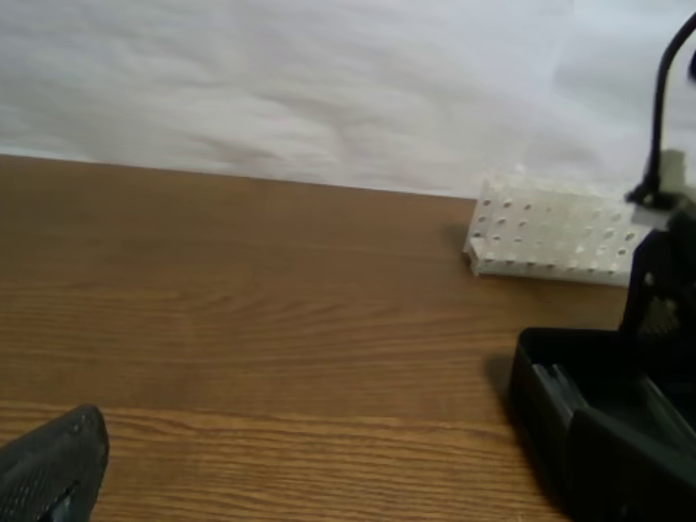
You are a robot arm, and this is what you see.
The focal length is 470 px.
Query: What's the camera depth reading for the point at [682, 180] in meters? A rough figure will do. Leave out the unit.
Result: 0.32
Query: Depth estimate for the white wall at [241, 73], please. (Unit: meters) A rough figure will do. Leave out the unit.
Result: 0.55
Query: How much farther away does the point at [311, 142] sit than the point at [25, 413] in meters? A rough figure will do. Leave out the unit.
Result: 0.33
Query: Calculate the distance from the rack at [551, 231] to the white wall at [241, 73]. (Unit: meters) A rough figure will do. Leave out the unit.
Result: 0.39
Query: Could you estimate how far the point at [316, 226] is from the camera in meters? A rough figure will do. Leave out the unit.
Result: 0.52
